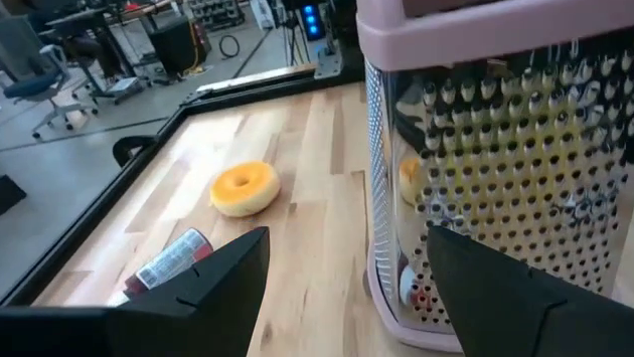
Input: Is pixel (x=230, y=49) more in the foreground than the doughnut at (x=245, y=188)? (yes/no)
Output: No.
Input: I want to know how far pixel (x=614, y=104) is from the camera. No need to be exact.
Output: From the lens, pixel (x=614, y=104) is about 0.12 metres away.
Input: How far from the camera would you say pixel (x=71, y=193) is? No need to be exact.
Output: Pixel (x=71, y=193) is at a depth of 2.46 metres.
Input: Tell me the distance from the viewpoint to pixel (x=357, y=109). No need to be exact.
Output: Relative to the camera, pixel (x=357, y=109) sits at a depth of 0.53 metres.
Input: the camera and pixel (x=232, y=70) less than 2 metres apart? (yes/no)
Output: No.
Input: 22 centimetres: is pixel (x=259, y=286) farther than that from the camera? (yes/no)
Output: No.
